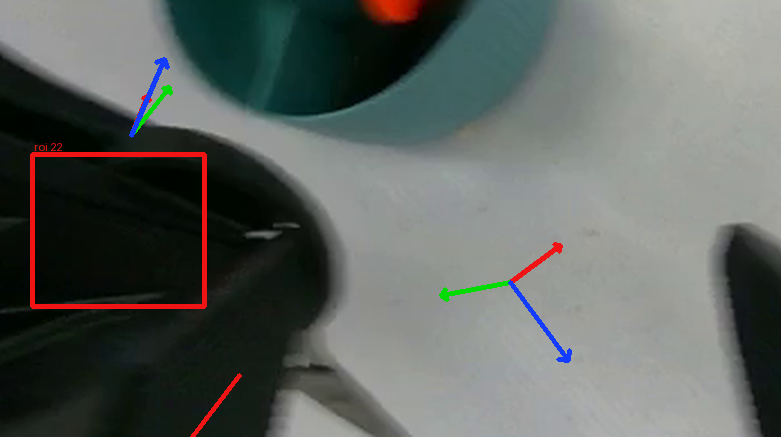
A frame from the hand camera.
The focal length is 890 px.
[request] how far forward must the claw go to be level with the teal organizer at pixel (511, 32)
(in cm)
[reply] I'd say 16 cm.
